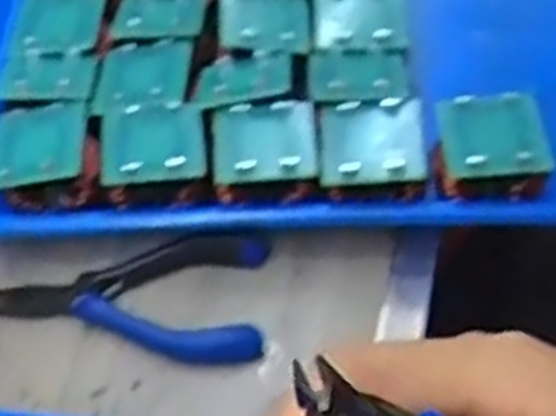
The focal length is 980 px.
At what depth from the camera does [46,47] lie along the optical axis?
0.501 m

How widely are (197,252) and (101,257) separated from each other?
0.046 m

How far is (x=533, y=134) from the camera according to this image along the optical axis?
44.1 centimetres

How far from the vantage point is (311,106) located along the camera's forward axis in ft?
1.501

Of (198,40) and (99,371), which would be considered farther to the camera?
(198,40)

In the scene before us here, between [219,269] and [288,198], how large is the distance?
0.046 metres

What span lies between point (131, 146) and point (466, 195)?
154 mm

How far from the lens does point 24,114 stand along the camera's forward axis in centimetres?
46.8

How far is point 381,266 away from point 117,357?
128 millimetres

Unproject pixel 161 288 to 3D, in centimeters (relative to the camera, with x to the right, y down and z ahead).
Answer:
(-5.4, 3.7, 44.8)

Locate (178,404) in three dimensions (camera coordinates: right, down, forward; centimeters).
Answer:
(-4.3, 8.5, 42.2)

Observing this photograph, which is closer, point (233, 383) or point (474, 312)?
point (233, 383)

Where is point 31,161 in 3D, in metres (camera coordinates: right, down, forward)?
(-0.114, -0.022, 0.449)

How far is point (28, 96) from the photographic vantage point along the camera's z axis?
0.468 meters

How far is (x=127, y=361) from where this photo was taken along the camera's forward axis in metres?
0.431

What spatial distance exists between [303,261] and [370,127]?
2.75 inches

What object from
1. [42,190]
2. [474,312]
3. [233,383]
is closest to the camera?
[233,383]

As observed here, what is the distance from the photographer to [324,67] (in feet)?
1.574

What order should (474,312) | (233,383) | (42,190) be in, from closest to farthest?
(233,383), (42,190), (474,312)

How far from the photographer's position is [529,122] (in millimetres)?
447

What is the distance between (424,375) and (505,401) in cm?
1.8

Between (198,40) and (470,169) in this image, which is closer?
(470,169)

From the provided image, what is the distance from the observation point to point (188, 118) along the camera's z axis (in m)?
0.460
